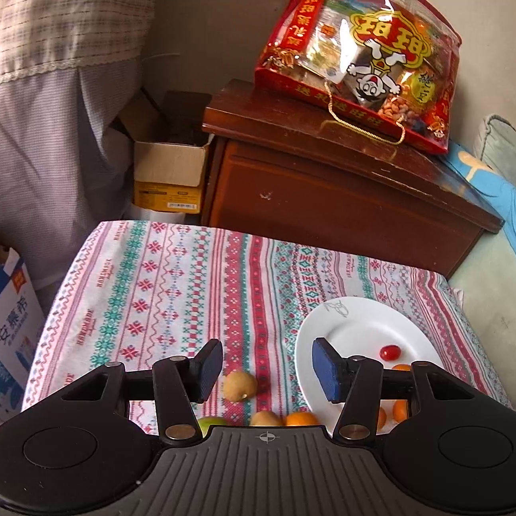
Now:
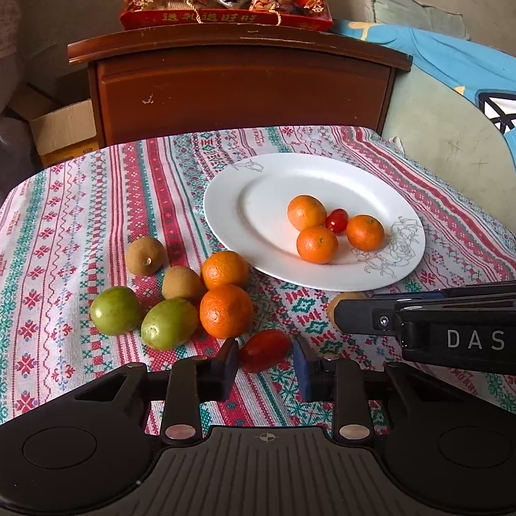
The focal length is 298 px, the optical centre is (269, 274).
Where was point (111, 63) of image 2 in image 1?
[244, 146]
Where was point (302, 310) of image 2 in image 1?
hidden
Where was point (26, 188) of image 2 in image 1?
[121, 233]
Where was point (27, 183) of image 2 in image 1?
[123, 227]
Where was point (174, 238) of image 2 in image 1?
[263, 370]
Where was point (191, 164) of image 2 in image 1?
[286, 280]
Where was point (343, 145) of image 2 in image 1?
[415, 291]
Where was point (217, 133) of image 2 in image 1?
[316, 251]
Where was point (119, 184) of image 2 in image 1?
[218, 277]
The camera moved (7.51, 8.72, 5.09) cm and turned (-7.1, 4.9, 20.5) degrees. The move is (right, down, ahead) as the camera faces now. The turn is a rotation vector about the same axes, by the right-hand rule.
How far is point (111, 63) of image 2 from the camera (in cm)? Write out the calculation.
In image 1: (244, 146)
Lens distortion: too large to triangulate
Depth ≈ 25.1 cm
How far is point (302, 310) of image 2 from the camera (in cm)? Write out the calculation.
In image 1: hidden, so can't triangulate
Depth ≈ 19.7 cm
